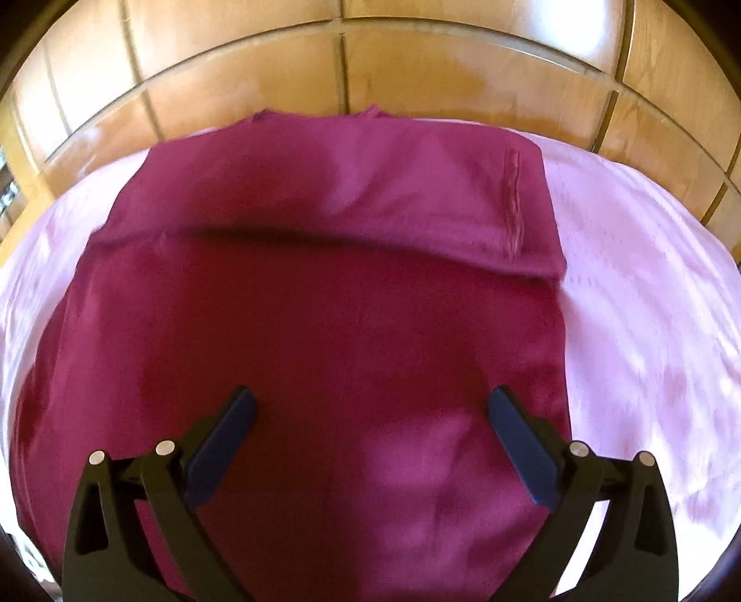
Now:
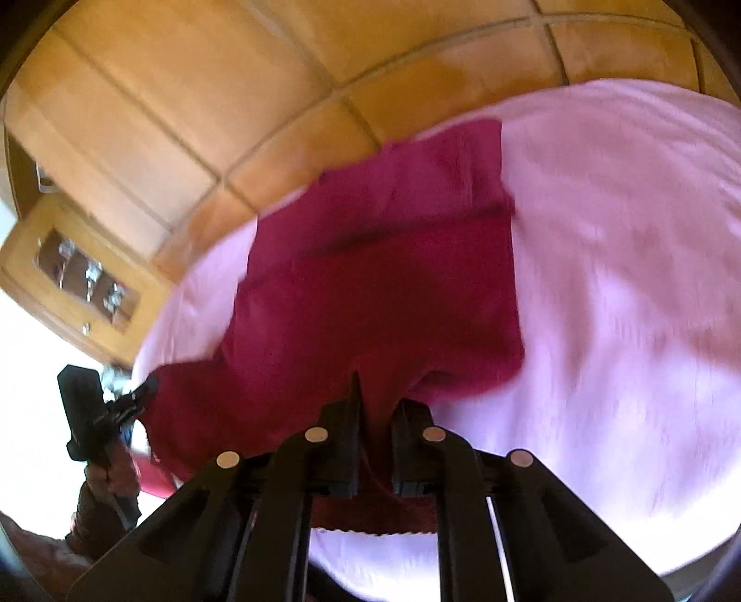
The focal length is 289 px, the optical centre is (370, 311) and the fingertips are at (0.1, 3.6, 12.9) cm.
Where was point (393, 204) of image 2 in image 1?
[371, 198]
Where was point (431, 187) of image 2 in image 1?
[443, 195]
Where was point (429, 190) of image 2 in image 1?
[438, 198]
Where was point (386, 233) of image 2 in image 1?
[349, 240]
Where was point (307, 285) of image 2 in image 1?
[179, 284]
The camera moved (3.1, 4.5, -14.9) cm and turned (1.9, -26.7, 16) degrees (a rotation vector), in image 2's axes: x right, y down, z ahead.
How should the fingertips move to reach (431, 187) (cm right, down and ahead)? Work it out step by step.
In image 1: (443, 195)
Lens distortion: small
With the camera's turn undone = (443, 195) rotated by (-1.9, 26.7, -16) degrees = (567, 140)
Disparity in x = 567 − 431 = 136 px
Pixels from centre = 567 − 370 = 197 px
Depth = (focal length × move right − pixels from centre × move ahead) / disparity = (289 × 3.1 − 197 × (-14.9)) / 136 = (895.9 − (-2935.3)) / 136 = 3831.2 / 136 = 28.2 cm
Right of the camera ≈ 6.5 cm
Down from the camera ≈ -13.2 cm
Offset = (right, down, depth) − fingertips = (6.5, -13.2, 28.2) − (0.1, 3.6, 12.9) = (6.4, -16.8, 15.3) cm
Between the fingers? no
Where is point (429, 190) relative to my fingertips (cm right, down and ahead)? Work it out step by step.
In image 1: (438, 198)
Lens distortion: small
With the camera's turn undone = (438, 198) rotated by (-1.9, 26.7, -16) degrees = (562, 146)
Disparity in x = 562 − 429 = 133 px
Pixels from centre = 562 − 370 = 192 px
Depth = (focal length × move right − pixels from centre × move ahead) / disparity = (289 × 3.1 − 192 × (-14.9)) / 133 = (895.9 − (-2860.8)) / 133 = 3756.7 / 133 = 28.2 cm
Right of the camera ≈ 6.2 cm
Down from the camera ≈ -12.9 cm
Offset = (right, down, depth) − fingertips = (6.2, -12.9, 28.2) − (0.1, 3.6, 12.9) = (6.1, -16.5, 15.3) cm
Between the fingers? no
